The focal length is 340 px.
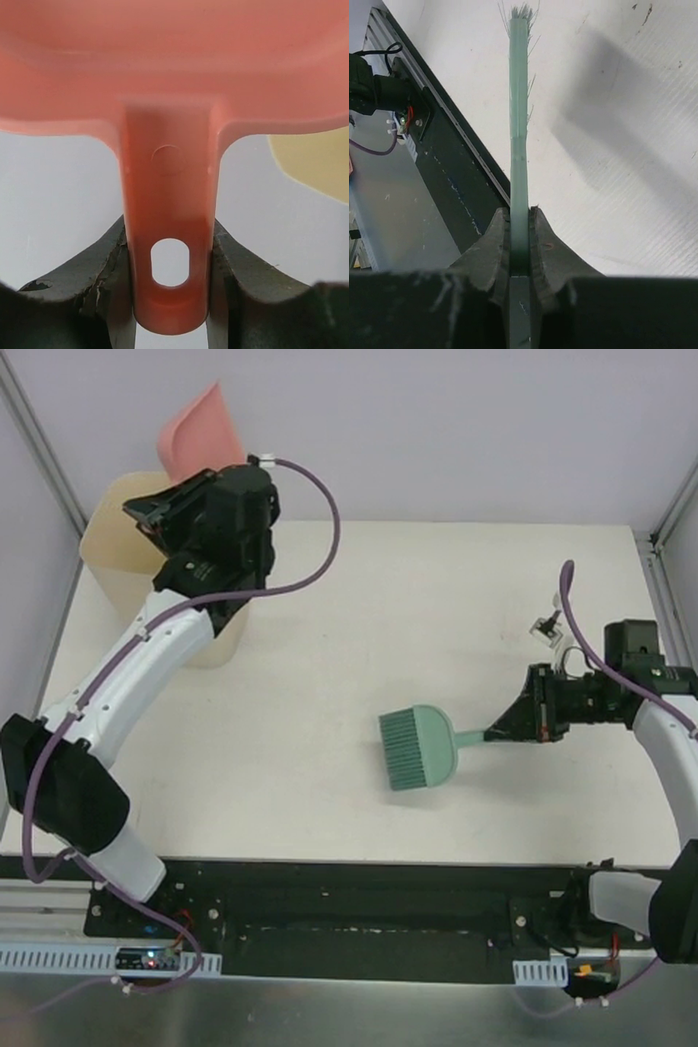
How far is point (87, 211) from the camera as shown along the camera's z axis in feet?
1.410

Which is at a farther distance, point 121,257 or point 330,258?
point 330,258

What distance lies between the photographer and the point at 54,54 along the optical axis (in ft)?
0.356

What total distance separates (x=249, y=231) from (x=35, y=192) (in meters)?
0.290

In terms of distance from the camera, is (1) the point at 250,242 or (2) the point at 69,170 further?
(1) the point at 250,242

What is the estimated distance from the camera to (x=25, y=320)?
0.120ft

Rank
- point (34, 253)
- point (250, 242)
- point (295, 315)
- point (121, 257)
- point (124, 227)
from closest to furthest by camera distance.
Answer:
point (295, 315)
point (121, 257)
point (124, 227)
point (34, 253)
point (250, 242)

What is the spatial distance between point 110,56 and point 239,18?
0.139 ft

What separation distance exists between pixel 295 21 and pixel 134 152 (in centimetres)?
6.5

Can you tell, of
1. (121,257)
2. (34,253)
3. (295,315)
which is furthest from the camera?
(34,253)

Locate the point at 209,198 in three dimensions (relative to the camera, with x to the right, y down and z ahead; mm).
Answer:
(10, 7, 100)

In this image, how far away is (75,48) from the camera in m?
0.109

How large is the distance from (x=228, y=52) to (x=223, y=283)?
72mm

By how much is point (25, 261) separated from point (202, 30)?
39.6 cm

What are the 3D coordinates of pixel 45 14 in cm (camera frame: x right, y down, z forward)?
(-4.0, -5.0, 10.5)

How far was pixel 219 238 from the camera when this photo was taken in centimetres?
10.4

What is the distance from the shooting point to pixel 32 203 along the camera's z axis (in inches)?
16.62

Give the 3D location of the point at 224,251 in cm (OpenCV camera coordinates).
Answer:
(1.4, 2.1, 9.4)

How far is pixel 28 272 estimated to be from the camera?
41.7 cm

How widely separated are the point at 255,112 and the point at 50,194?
0.380 m

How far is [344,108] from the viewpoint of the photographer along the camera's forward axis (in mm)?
89

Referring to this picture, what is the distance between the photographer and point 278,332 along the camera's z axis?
41 mm

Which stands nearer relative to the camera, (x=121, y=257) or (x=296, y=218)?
(x=121, y=257)
